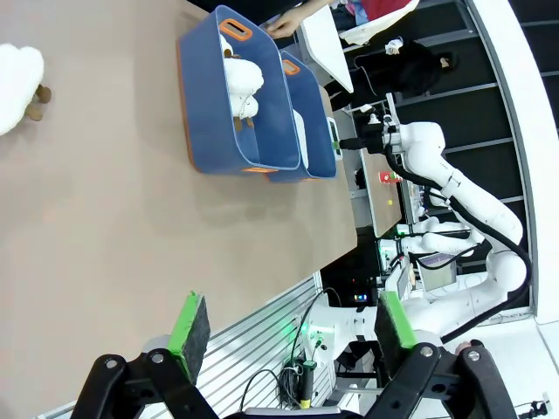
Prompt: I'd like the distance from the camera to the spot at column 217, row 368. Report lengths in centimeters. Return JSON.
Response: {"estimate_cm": 63.3}

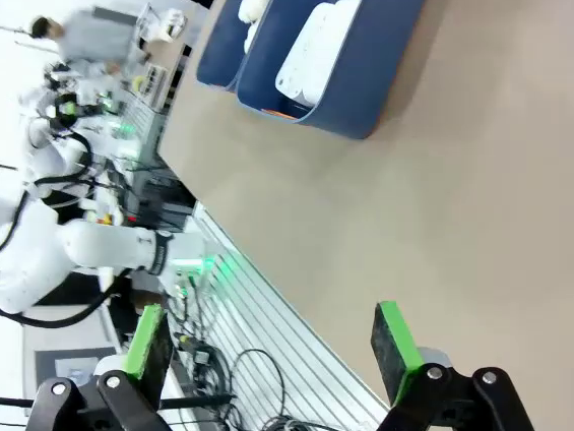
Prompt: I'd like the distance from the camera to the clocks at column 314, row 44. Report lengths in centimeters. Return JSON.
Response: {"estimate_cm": 43.2}

